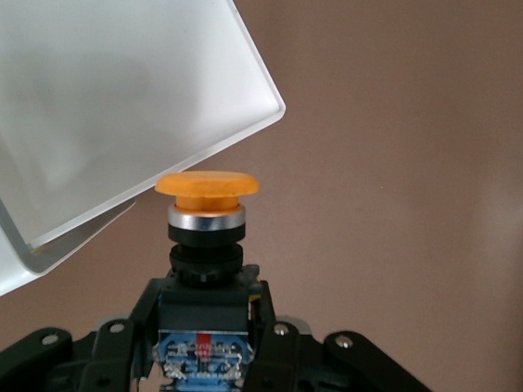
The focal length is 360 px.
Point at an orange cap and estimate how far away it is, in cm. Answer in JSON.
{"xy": [201, 192], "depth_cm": 12.8}
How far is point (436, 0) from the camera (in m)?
0.478
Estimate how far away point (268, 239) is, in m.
0.485
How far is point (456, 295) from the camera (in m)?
0.504
